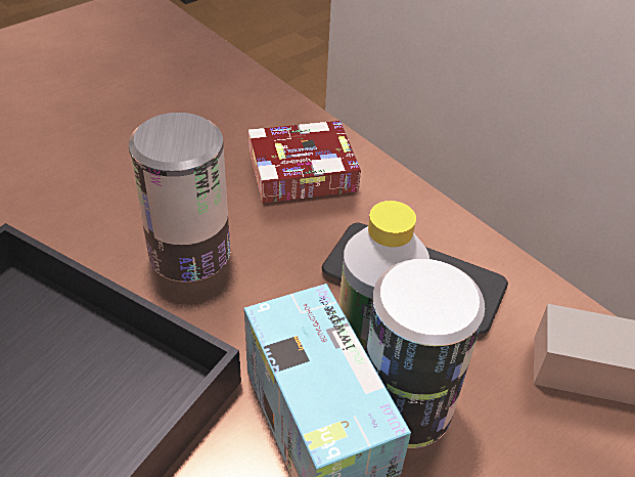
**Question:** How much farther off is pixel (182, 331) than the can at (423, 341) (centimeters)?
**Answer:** 11 cm.

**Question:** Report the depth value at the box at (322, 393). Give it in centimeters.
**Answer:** 43 cm.

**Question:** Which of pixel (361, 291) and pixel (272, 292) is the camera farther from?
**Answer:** Pixel (272, 292).

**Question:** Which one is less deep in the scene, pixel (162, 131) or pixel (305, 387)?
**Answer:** Pixel (305, 387).

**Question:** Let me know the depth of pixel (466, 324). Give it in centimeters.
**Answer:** 41 cm.

